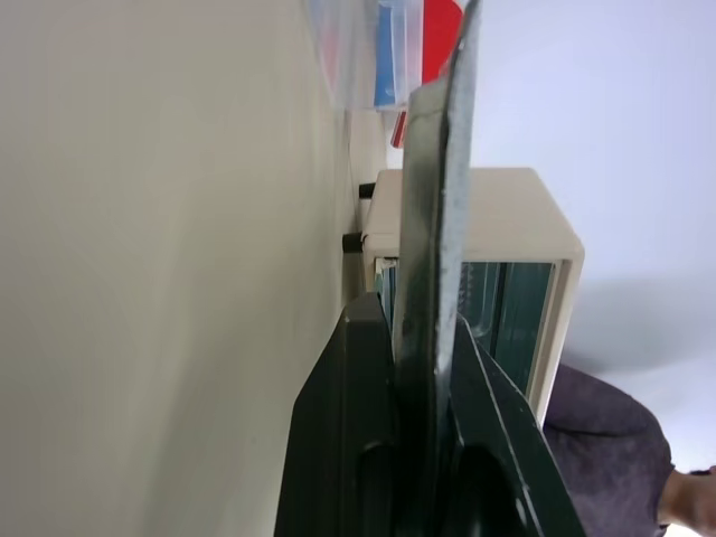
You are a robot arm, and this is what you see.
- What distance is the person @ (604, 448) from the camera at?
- Around 0.885 m.
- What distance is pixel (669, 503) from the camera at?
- Around 0.880 m.
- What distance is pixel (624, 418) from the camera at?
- Around 0.893 m.
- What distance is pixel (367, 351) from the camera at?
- Around 0.069 m.
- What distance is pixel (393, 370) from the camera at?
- Around 0.066 m.
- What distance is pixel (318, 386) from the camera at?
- Around 0.066 m.
